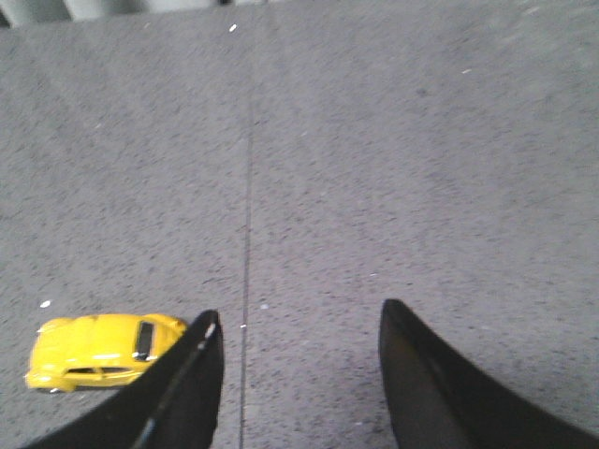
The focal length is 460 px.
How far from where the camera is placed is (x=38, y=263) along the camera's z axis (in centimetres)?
37.9

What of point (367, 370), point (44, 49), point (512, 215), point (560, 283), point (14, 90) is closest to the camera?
point (367, 370)

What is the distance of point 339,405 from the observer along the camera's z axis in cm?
29.4

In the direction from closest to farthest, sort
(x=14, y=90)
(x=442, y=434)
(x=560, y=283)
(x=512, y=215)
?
(x=442, y=434), (x=560, y=283), (x=512, y=215), (x=14, y=90)

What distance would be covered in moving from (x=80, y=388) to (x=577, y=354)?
0.33 metres

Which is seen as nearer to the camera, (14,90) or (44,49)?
(14,90)

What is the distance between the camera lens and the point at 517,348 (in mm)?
303

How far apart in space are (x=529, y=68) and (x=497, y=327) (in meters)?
0.27

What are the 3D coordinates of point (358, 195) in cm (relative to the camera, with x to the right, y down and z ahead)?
(5.2, -1.6, 38.5)

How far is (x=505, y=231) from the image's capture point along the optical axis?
13.85 inches

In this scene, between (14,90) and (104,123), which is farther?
(14,90)

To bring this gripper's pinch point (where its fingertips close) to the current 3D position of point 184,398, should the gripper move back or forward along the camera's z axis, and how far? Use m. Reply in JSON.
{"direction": "back", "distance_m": 0.035}

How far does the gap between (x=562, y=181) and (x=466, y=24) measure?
0.22 m

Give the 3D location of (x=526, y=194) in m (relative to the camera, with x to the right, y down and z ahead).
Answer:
(0.182, -0.016, 0.369)

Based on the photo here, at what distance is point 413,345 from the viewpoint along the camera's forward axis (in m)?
0.09

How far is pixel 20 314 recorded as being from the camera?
355 mm

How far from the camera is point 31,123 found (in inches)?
18.80

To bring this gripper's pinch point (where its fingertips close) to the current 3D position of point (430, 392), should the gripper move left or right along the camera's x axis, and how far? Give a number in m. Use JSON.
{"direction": "right", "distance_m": 0.020}

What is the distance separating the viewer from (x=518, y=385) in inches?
11.42

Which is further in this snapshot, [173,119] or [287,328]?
[173,119]

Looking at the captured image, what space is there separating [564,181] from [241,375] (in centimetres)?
29.2

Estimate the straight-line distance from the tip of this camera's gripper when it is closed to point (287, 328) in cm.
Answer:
21.5

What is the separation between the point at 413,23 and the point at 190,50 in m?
0.25

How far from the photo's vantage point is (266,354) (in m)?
0.32

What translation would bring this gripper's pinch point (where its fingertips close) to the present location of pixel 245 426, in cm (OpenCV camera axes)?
(-3.5, 10.2, 17.7)

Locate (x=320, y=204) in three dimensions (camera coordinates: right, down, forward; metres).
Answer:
(0.020, -0.008, 0.383)

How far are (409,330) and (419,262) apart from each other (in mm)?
258
